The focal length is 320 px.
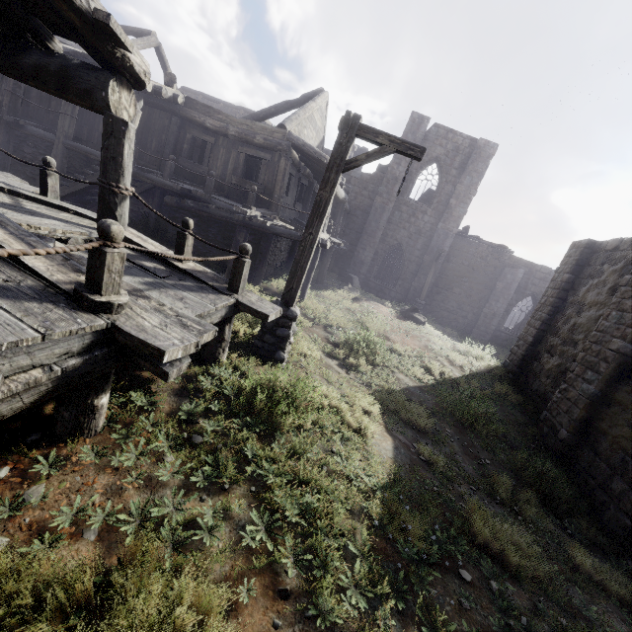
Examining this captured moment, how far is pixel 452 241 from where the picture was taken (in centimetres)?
2202

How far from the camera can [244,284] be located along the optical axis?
509 cm

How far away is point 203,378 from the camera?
4.59m

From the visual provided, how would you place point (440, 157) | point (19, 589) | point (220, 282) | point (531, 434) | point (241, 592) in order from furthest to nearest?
point (440, 157), point (531, 434), point (220, 282), point (241, 592), point (19, 589)

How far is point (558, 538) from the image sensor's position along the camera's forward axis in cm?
543

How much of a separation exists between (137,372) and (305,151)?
10.5m

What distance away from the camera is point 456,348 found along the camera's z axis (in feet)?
47.1

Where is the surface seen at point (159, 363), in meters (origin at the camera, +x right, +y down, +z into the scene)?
(-1.43, 0.44, 2.89)

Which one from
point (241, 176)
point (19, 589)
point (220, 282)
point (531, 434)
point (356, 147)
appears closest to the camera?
point (19, 589)

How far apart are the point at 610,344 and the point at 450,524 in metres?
7.12

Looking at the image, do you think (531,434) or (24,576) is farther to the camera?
(531,434)

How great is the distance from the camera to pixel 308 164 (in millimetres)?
13891

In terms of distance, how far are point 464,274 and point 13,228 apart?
2351cm

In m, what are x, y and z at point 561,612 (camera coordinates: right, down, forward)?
(2.56, 3.09, 3.29)

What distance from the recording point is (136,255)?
5004 millimetres

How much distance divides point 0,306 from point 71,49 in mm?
12065

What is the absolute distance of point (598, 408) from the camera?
7.91 m

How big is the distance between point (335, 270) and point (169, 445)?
20.8 m

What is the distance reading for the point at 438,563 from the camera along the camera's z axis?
337 cm

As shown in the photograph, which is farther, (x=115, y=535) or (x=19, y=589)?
(x=115, y=535)

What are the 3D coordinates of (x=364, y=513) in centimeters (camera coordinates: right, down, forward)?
(55, 225, 359)

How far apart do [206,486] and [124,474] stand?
0.77 meters

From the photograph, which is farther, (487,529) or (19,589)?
(487,529)
